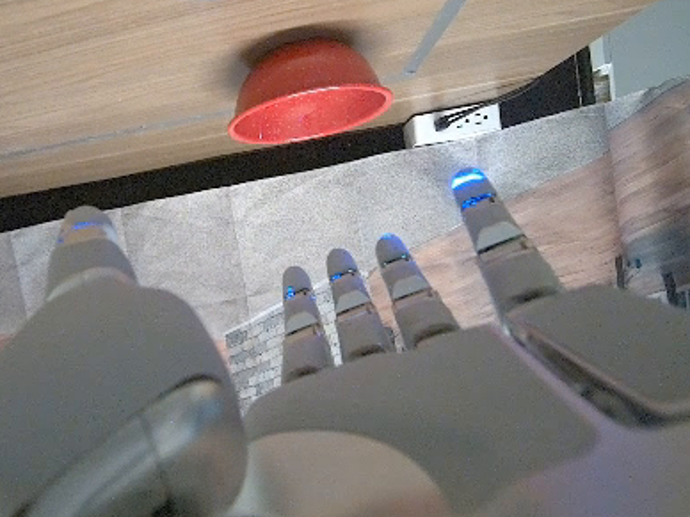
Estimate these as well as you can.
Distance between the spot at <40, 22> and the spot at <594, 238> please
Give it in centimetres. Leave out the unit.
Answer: 79.5
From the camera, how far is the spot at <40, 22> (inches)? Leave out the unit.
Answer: 8.9
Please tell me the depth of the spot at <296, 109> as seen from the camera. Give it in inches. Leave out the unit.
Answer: 17.7
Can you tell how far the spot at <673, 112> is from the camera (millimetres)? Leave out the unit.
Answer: 761
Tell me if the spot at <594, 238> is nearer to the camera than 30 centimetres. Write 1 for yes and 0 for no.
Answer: 0
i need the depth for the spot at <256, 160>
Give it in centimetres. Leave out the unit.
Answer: 72.9
